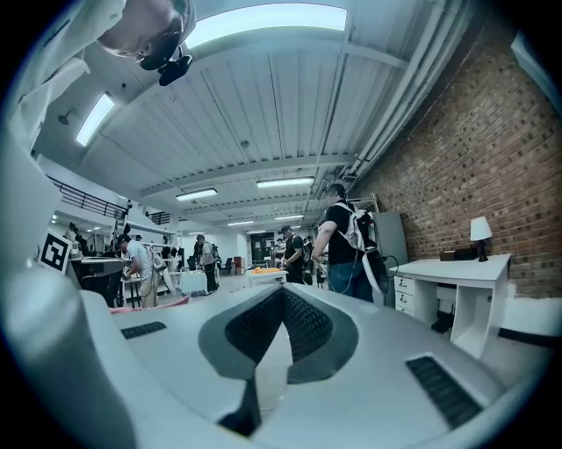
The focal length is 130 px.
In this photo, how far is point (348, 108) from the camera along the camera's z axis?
4.815 ft

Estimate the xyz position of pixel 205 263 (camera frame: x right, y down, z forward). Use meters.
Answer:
(-2.193, 1.227, 3.299)

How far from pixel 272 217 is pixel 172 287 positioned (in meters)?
3.92

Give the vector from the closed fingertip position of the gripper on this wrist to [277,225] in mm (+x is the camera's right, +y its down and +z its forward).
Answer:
(-249, 189, 5193)

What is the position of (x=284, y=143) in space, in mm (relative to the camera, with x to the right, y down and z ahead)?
(-5, -1361, 2168)

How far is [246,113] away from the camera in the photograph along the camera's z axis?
1509 mm

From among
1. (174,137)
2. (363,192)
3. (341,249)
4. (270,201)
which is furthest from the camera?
(270,201)

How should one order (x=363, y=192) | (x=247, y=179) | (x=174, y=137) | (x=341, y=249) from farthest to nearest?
1. (x=247, y=179)
2. (x=363, y=192)
3. (x=174, y=137)
4. (x=341, y=249)

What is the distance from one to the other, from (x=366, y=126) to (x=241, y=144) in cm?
219.0

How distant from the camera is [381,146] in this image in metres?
1.69

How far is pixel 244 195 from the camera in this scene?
4.15 meters

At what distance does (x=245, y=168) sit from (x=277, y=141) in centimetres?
87.9

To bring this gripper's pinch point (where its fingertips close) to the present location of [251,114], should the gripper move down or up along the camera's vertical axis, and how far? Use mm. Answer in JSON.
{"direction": "up", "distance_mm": 1525}

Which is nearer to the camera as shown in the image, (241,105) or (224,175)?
(241,105)

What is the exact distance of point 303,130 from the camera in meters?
1.90

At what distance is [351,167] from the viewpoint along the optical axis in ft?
8.55

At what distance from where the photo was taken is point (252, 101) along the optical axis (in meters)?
1.34

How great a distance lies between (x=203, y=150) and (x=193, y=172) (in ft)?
2.68

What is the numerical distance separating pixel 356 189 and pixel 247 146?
2759 millimetres

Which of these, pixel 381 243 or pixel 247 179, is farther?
pixel 247 179

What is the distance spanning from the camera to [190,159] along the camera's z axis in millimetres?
2172

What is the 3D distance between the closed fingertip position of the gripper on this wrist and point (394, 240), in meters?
2.23

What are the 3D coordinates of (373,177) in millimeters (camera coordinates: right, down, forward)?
(1819, -862, 2341)

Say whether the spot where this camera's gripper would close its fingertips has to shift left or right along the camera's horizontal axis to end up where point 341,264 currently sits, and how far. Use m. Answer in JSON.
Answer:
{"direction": "right", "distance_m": 0.548}

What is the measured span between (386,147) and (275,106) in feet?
6.29

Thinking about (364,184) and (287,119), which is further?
(364,184)

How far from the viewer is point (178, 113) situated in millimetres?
1228
